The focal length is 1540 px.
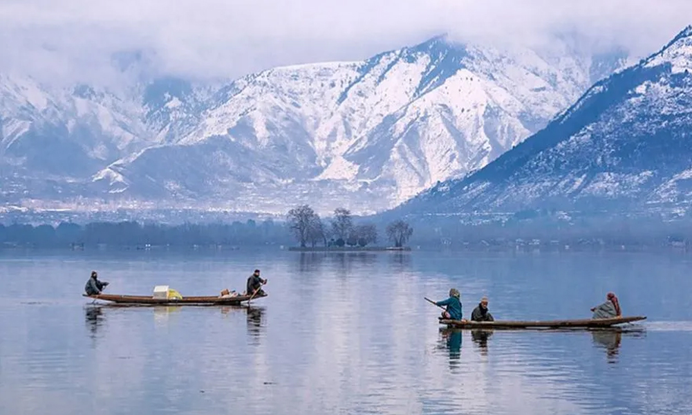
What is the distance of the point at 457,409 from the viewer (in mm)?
74062

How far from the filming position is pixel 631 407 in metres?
74.6

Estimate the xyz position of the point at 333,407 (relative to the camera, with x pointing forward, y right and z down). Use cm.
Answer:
(7481, -61, 975)

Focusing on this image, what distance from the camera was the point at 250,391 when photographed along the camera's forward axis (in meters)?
79.6

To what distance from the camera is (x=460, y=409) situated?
73.8 meters

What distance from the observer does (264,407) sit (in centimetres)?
7450

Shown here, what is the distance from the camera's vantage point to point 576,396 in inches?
3091

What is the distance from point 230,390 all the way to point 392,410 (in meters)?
10.4

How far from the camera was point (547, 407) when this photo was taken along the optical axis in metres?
75.0

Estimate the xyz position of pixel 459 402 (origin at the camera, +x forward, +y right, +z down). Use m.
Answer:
(75.94, 5.61, 9.66)

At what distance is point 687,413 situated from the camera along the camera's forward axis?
72625mm

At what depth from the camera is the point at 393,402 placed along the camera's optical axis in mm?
75875

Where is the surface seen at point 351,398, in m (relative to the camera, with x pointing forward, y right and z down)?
(77.69, 0.28, 9.64)

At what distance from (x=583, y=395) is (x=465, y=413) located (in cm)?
870
